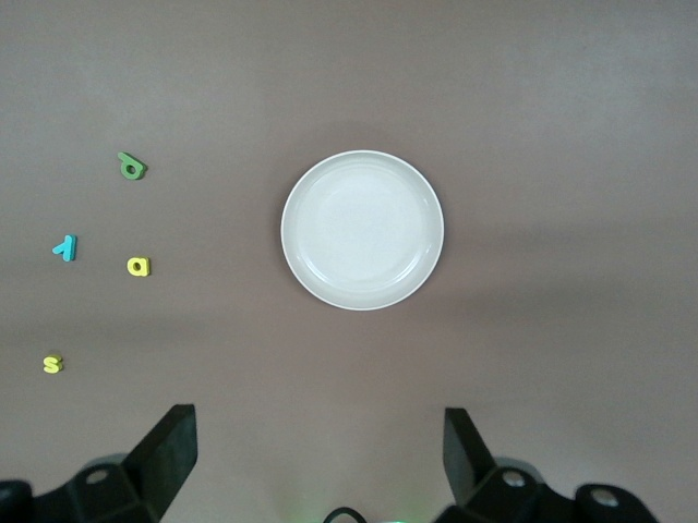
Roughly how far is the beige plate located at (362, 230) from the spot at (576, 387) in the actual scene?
38.2 cm.
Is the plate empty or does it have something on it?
It's empty.
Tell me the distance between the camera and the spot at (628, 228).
54.0 cm.
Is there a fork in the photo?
No, there isn't.
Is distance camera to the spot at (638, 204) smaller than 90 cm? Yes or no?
Yes.
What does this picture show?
A round white plate and four small colourful letter shapes lie on a greyish surface, with dark gripper parts at the bottom edge.
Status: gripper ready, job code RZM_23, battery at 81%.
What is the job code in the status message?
The job code is RZM_23.
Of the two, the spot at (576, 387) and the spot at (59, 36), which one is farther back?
The spot at (576, 387).
